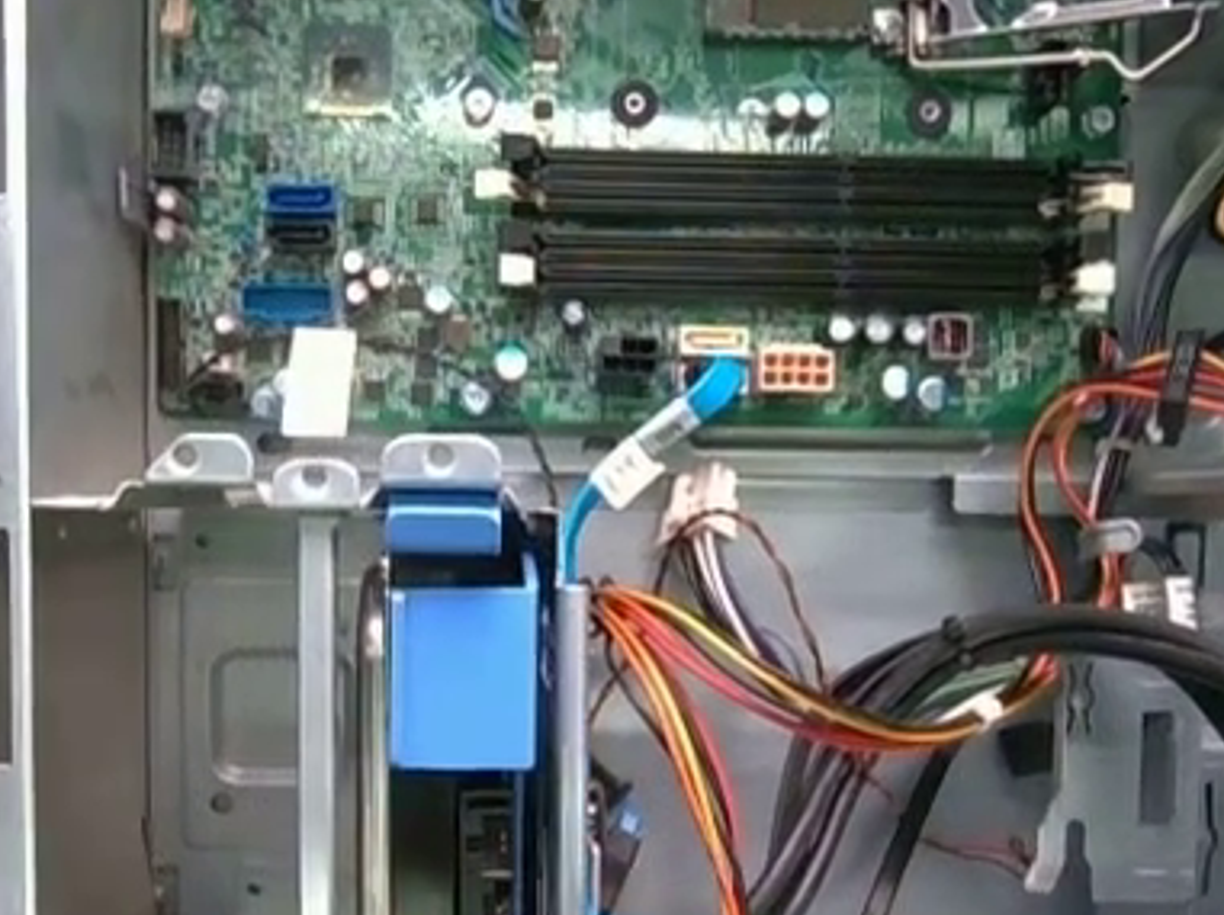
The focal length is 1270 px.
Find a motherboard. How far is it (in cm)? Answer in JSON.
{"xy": [538, 94], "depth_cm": 31.9}
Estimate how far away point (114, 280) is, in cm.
29.4
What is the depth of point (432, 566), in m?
0.19
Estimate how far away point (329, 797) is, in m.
0.19
